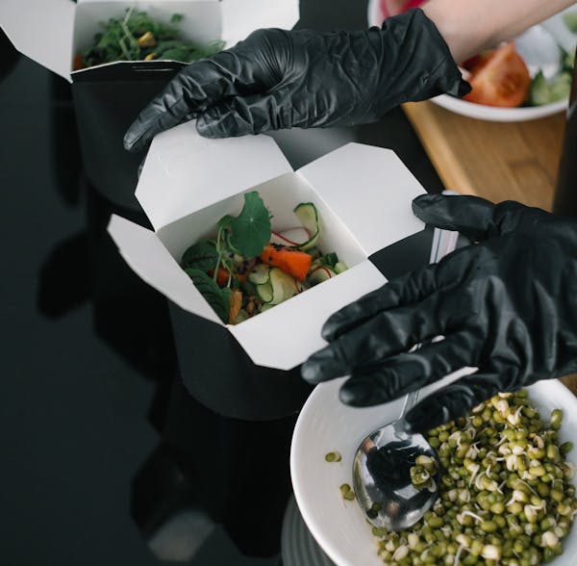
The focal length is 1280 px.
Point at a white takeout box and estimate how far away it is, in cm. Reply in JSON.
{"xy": [218, 192], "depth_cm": 79.6}
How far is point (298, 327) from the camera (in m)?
0.74
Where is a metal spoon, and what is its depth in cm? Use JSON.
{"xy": [396, 454], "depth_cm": 76.4}
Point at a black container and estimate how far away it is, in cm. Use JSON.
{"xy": [112, 121], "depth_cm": 85.3}
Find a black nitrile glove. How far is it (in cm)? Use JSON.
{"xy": [306, 82], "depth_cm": 84.7}
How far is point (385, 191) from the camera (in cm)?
79.3
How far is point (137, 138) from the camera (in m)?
0.82
